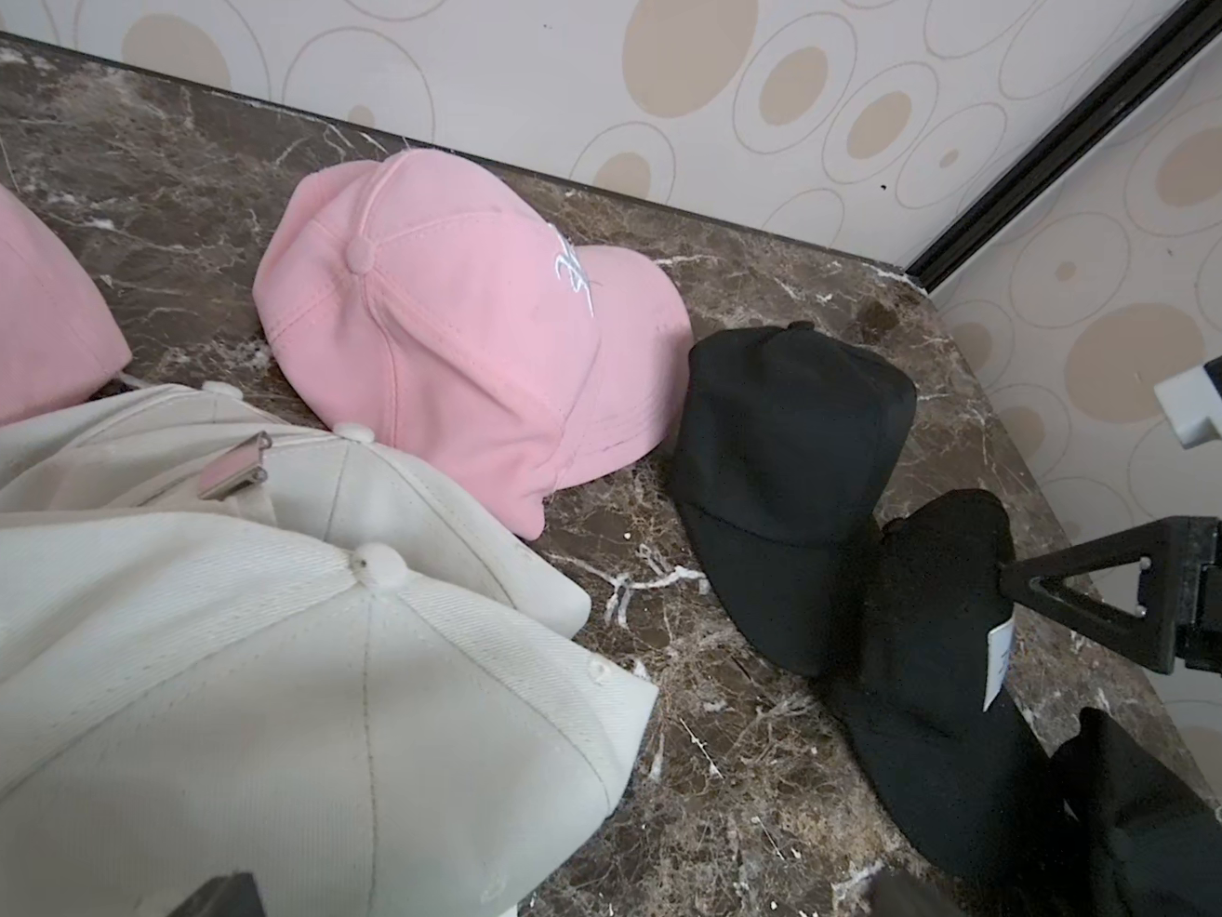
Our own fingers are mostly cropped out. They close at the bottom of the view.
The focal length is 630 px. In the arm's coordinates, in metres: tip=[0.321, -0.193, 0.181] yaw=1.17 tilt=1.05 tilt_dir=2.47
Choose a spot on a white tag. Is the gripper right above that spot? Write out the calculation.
White tag: pixel (999, 635)
Spot straight below the gripper: (459, 914)
Gap right in the picture ~ 0.300 m
Gap up in the picture ~ 0.127 m
Picture right, in the arm's axes = (cos(yaw), sin(yaw)) = (cos(1.17), sin(1.17)) = (0.390, 0.921)
Picture up, in the arm's axes = (-sin(yaw), cos(yaw)) = (-0.921, 0.390)
Move = gap right * picture right + gap up * picture up = 0.300 * (0.390, 0.921) + 0.127 * (-0.921, 0.390) = (0.000, 0.326) m
New position = tip + move = (0.321, -0.193) + (0.000, 0.326) = (0.321, 0.133) m
Length of the move = sqrt(0.000**2 + 0.326**2) = 0.326 m
Lined up (within 0.02 m)? 0.326 >= 0.02, so no
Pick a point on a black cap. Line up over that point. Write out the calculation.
Black cap: pixel (801, 410)
Spot straight below the gripper: (459, 914)
Gap right in the picture ~ 0.194 m
Gap up in the picture ~ 0.241 m
Picture right, in the arm's axes = (cos(yaw), sin(yaw)) = (cos(1.17), sin(1.17)) = (0.390, 0.921)
Picture up, in the arm's axes = (-sin(yaw), cos(yaw)) = (-0.921, 0.390)
Move = gap right * picture right + gap up * picture up = 0.194 * (0.390, 0.921) + 0.241 * (-0.921, 0.390) = (-0.146, 0.273) m
New position = tip + move = (0.321, -0.193) + (-0.146, 0.273) = (0.175, 0.080) m
Length of the move = sqrt((-0.146)**2 + 0.273**2) = 0.310 m
Lined up before the move (within 0.02 m)? 0.310 >= 0.02, so no
